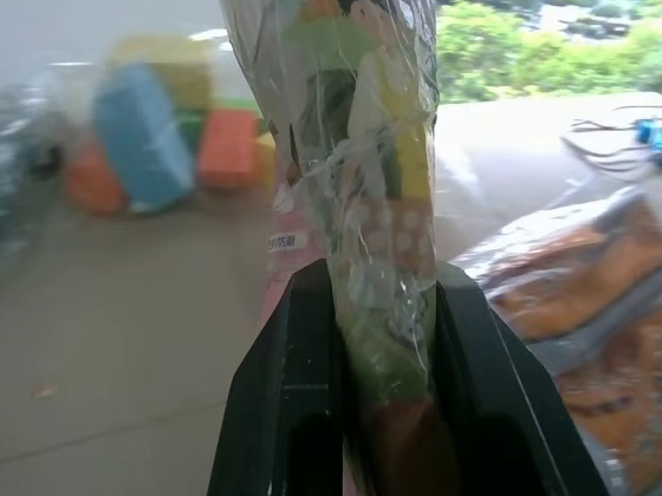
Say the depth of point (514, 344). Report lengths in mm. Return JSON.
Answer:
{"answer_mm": 64}
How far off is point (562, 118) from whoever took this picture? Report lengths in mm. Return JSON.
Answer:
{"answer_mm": 749}
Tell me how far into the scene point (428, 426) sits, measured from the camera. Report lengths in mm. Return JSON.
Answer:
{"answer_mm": 60}
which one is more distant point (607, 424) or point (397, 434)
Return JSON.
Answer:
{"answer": "point (607, 424)"}
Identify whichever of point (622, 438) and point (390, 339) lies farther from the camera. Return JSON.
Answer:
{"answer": "point (622, 438)"}
